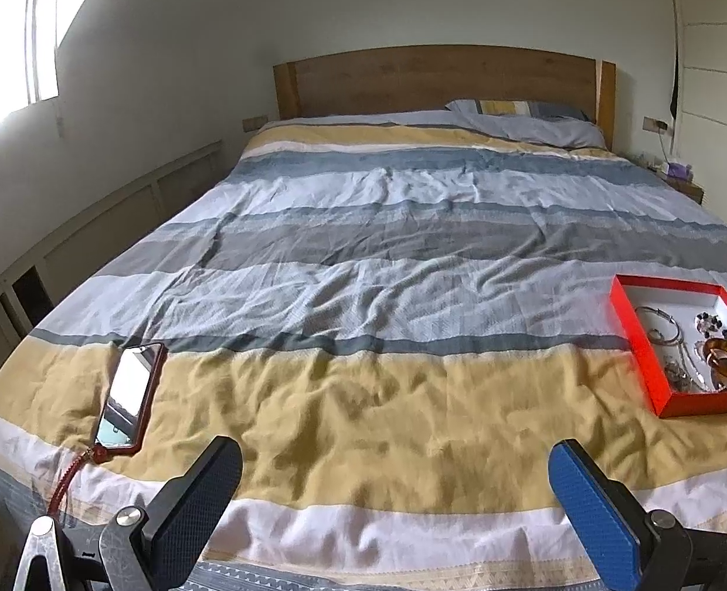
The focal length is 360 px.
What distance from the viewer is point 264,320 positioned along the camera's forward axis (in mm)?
437

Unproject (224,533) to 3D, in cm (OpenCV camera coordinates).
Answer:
(-11.2, 17.6, 21.7)

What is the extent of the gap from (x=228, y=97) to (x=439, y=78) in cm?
123.5

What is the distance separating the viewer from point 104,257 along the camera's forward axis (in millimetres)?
1238

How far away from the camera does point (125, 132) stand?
4.135 ft

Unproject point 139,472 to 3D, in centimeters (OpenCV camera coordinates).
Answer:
(-23.2, 16.8, 28.0)

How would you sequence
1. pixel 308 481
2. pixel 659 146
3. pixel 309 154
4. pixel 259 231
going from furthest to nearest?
1. pixel 659 146
2. pixel 309 154
3. pixel 259 231
4. pixel 308 481

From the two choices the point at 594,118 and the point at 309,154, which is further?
the point at 594,118

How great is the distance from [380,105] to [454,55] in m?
0.482

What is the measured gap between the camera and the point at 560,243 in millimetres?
542

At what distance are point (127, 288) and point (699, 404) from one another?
86.4 cm

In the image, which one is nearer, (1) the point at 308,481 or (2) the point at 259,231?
(1) the point at 308,481

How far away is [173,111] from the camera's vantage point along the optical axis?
1.552 metres

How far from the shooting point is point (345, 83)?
1.712 m

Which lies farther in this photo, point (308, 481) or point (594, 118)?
point (594, 118)

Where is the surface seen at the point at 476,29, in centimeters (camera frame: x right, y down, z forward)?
(54.0, -141.6, 144.5)

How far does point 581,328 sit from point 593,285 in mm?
110

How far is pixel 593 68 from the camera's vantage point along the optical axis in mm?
1371

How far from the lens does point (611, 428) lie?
237 millimetres

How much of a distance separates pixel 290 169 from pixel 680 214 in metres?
1.219

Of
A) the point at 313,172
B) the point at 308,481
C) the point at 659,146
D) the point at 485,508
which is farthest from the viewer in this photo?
the point at 659,146

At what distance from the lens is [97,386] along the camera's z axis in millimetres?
376

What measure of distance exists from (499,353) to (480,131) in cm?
139.1
